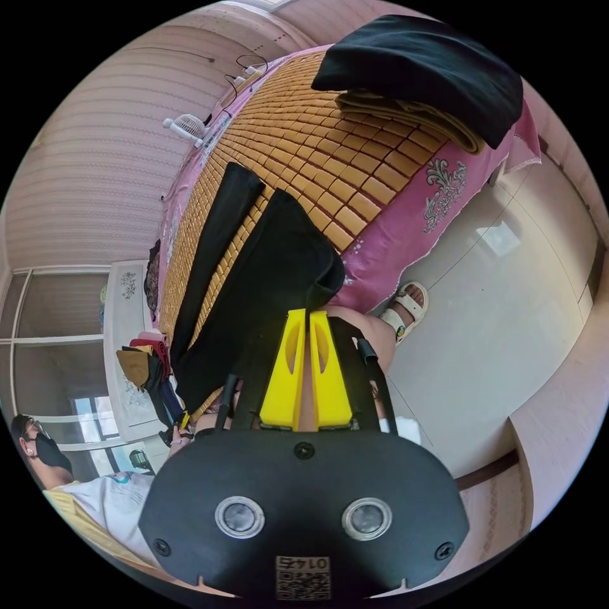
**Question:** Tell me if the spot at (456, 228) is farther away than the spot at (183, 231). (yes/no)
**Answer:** No.

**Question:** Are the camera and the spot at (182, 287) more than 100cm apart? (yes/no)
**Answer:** No.

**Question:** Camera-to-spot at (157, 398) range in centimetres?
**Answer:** 67.8cm.

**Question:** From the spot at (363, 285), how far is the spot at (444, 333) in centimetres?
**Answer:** 45.2cm.

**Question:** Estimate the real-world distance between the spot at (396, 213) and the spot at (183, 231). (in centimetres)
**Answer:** 77.2cm.

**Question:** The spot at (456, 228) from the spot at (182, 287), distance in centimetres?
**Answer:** 99.6cm.

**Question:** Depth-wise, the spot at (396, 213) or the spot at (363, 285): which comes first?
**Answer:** The spot at (396, 213).

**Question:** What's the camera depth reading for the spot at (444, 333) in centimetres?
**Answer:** 47.1cm.

